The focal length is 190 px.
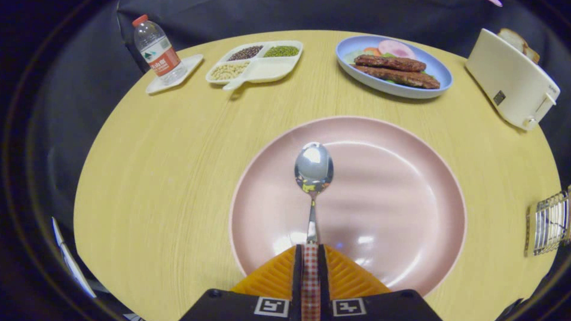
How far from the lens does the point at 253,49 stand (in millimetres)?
333

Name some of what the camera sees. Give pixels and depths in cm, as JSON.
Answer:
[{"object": "pink plate", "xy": [408, 197], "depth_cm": 15.1}]

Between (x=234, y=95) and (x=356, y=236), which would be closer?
(x=356, y=236)

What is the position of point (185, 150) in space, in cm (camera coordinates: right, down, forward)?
(-13.2, -1.6, 22.9)

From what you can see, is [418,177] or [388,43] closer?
[418,177]

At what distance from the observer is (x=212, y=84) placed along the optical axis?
304 millimetres

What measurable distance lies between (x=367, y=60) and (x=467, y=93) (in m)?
0.239

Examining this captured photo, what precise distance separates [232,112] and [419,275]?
0.303m

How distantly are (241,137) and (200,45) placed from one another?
21.14 inches

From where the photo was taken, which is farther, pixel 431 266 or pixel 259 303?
pixel 431 266

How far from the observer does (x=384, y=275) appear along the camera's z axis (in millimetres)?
117

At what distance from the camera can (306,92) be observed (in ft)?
0.831

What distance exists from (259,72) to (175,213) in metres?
0.258

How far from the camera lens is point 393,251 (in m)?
0.128

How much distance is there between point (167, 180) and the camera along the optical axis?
0.208m

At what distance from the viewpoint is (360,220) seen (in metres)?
0.150

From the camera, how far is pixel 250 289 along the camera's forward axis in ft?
0.256

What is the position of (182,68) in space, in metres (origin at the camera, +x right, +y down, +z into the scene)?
(-0.233, -0.225, 0.324)
